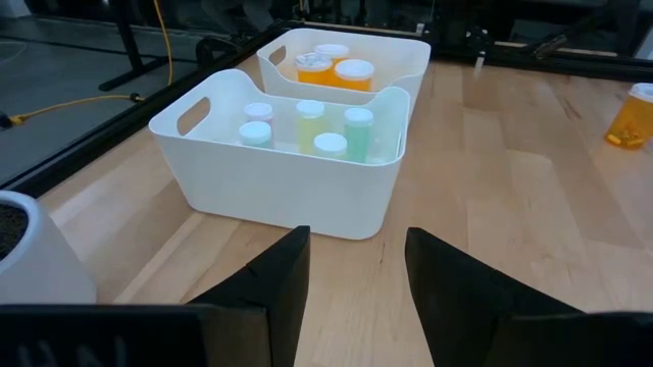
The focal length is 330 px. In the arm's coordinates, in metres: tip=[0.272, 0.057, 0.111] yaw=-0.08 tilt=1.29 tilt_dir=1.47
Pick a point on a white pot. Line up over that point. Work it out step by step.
White pot: at (44, 275)
Where the gripper would land: below the picture
Gap right in the picture ~ -0.157 m
Gap up in the picture ~ 0.035 m
Picture right, in the arm's axes = (cos(yaw), sin(yaw)) = (cos(-0.08), sin(-0.08)) = (0.997, -0.080)
Picture up, in the arm's axes = (-sin(yaw), cos(yaw)) = (0.080, 0.997)
Move = gap right * picture right + gap up * picture up = -0.157 * (0.997, -0.080) + 0.035 * (0.080, 0.997) = (-0.154, 0.047) m
New position = tip + move = (0.272, 0.057) + (-0.154, 0.047) = (0.118, 0.104) m
Length of the move = sqrt((-0.154)**2 + 0.047**2) = 0.161 m
Lined up before moving (within 0.02 m)? 0.161 >= 0.02, so no
